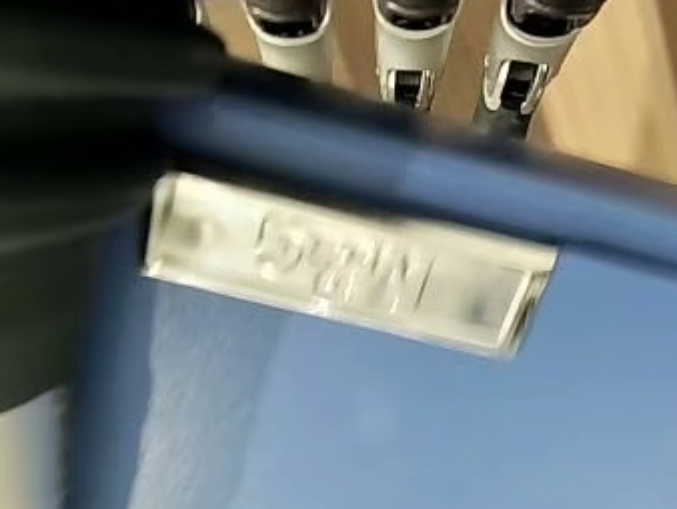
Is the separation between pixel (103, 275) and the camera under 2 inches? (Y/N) N
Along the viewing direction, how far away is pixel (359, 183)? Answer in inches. about 3.2 inches
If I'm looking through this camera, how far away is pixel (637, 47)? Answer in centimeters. about 39.9 centimeters
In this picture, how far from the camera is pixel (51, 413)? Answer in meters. about 0.075 meters
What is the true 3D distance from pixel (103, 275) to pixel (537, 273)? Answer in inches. about 2.3 inches
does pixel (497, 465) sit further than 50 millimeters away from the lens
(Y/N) Y
